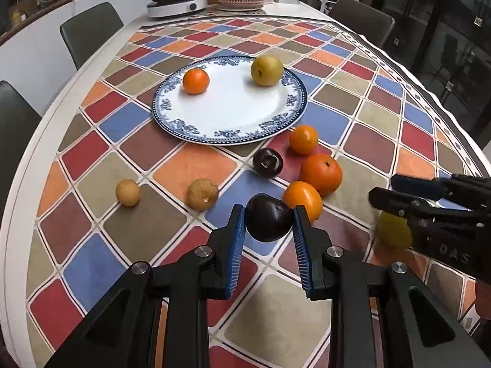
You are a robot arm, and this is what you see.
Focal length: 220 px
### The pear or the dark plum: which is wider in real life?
The pear

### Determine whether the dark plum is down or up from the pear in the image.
Down

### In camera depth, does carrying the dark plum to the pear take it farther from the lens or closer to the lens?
Farther

